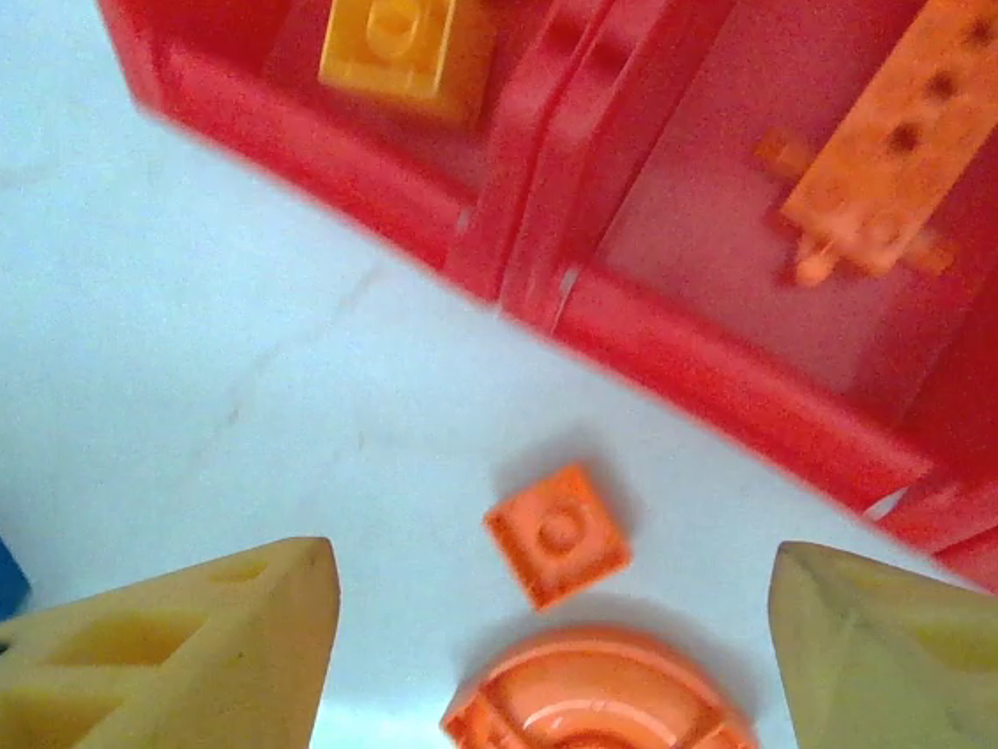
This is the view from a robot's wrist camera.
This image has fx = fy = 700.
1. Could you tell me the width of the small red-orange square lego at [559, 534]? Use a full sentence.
The small red-orange square lego at [559, 534] is approximately 3.2 centimetres in width.
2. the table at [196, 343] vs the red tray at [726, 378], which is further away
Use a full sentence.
Of the table at [196, 343] and the red tray at [726, 378], the more remote from the camera is the table.
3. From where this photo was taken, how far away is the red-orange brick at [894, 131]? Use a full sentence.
From the lens, the red-orange brick at [894, 131] is about 17.5 centimetres away.
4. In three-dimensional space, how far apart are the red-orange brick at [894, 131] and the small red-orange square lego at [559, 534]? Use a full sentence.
The red-orange brick at [894, 131] and the small red-orange square lego at [559, 534] sit about 14.0 centimetres from each other.
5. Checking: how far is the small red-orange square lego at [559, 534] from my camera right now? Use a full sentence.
The small red-orange square lego at [559, 534] appears at a camera distance of 19.9 centimetres.
